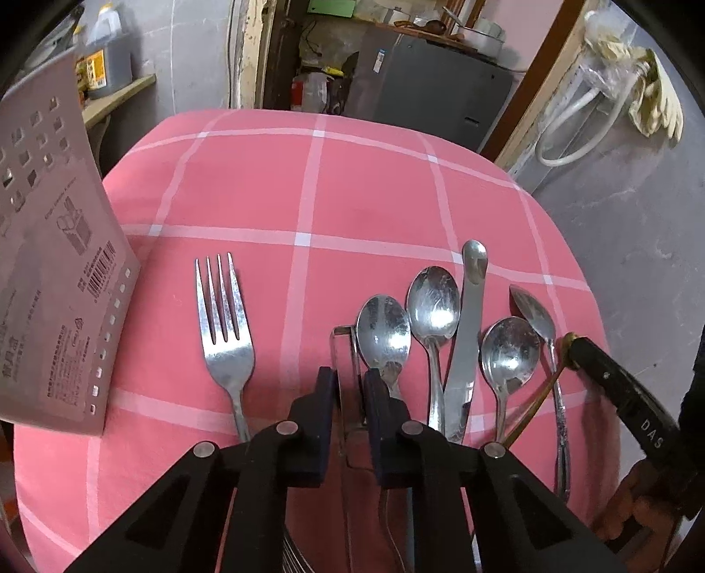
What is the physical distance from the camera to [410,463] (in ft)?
0.222

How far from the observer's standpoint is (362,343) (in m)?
0.131

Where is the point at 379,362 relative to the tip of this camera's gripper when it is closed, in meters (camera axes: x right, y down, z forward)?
(0.015, -0.007, 0.000)

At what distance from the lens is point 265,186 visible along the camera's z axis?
16.5cm

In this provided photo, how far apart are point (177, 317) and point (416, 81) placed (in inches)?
39.06

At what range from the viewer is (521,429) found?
0.390ft

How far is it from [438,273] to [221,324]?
121 millimetres

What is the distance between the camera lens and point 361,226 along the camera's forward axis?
16.7 centimetres

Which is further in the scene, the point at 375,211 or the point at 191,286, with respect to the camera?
the point at 375,211

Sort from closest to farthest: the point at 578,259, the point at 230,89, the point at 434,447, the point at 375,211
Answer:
the point at 434,447 < the point at 375,211 < the point at 230,89 < the point at 578,259

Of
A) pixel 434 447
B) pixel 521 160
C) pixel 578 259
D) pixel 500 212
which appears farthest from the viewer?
pixel 521 160

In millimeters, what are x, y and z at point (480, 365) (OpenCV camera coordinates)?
(76, 34, 141)

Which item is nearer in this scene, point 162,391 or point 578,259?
point 162,391

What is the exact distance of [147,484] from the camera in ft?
0.254

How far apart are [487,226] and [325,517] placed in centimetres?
22.2

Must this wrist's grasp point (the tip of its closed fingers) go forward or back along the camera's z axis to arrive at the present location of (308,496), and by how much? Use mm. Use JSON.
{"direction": "back", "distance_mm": 33}

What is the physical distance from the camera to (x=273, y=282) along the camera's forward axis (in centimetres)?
14.2

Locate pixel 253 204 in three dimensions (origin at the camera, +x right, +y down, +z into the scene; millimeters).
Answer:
(-61, -66, 159)

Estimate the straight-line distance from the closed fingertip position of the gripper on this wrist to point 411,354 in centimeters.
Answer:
3.6

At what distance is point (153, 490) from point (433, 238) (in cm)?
19.4

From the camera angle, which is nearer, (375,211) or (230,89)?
(375,211)

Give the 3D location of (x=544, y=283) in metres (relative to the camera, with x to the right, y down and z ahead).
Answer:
(0.164, -0.020, 0.182)

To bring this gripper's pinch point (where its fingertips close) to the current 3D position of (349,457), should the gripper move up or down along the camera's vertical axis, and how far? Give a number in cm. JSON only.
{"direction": "down", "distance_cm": 3.3}

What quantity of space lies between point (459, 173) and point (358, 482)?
9.67 inches

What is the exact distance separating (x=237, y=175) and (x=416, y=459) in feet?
0.637

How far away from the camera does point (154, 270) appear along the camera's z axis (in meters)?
0.129

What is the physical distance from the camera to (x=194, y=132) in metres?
0.180
